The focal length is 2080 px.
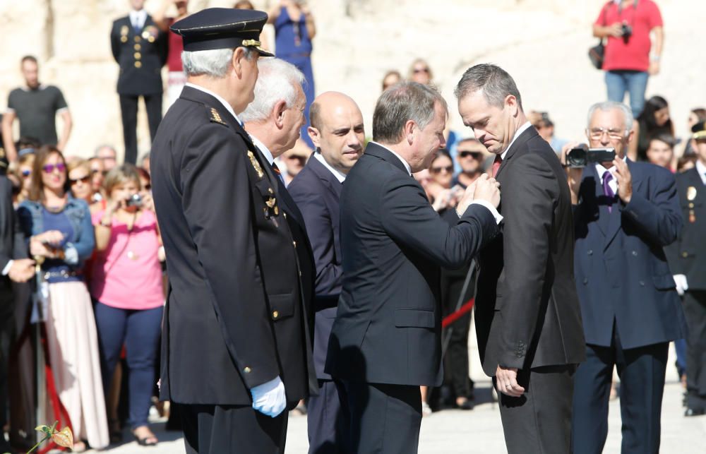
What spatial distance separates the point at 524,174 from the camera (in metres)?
8.31

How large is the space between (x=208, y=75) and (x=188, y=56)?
0.10 metres

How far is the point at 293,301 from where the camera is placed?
716cm

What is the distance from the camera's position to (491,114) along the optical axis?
8.55 m

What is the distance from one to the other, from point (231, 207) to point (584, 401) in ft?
15.5

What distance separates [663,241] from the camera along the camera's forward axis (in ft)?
36.0

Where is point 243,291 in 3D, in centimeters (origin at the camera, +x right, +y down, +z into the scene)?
(-35, 21, 665)

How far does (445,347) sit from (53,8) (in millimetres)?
24092

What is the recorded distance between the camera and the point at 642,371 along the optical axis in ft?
36.3

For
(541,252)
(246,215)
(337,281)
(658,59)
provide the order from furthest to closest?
1. (658,59)
2. (337,281)
3. (541,252)
4. (246,215)

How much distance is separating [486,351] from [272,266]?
1.87 meters

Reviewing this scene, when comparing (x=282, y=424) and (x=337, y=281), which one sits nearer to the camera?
(x=282, y=424)

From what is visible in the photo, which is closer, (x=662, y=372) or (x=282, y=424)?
(x=282, y=424)

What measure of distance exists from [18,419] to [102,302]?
106cm

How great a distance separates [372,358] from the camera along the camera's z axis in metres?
8.38

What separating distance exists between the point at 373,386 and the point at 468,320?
29.9 ft

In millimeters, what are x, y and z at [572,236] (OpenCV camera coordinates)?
(923, 39, 8773)

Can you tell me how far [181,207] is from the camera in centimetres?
690

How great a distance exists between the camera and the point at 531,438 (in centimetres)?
846

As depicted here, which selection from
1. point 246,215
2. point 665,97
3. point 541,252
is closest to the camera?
point 246,215

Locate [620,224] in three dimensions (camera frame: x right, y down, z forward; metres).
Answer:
(1.42, -0.01, 11.06)

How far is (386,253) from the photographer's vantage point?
8.38 metres

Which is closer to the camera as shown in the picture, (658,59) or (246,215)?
(246,215)
